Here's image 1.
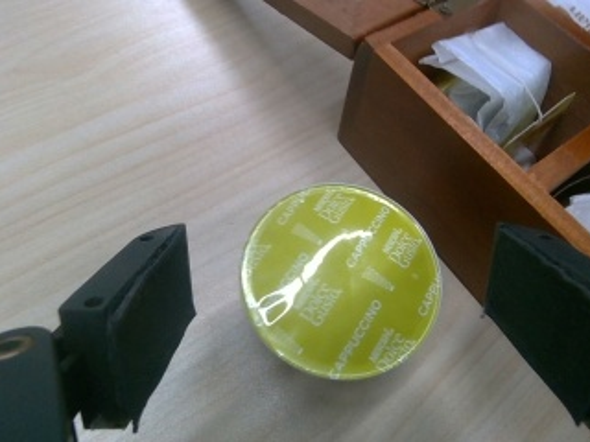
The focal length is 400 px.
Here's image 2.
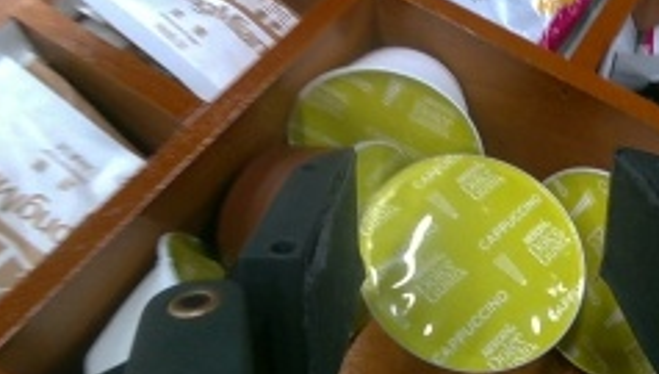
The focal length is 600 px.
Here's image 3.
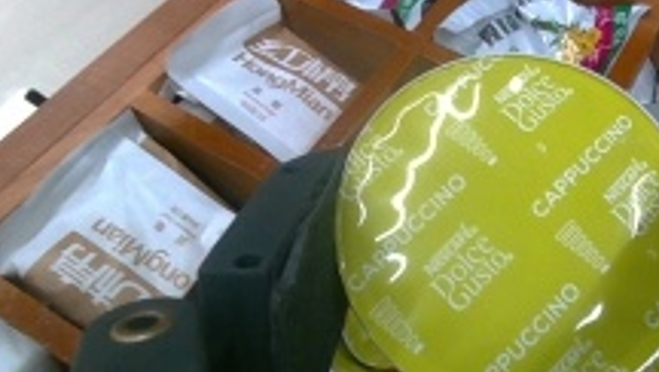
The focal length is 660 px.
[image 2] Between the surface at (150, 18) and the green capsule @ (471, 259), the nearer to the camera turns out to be the green capsule @ (471, 259).
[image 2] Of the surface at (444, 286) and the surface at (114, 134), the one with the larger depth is the surface at (114, 134).
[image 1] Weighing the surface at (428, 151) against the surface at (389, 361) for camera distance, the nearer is the surface at (389, 361).
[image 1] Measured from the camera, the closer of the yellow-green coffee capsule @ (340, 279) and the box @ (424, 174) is the yellow-green coffee capsule.
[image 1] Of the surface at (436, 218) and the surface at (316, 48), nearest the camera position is the surface at (436, 218).
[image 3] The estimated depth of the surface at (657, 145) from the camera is 8.5 centimetres.
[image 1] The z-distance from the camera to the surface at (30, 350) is 6.2 centimetres.
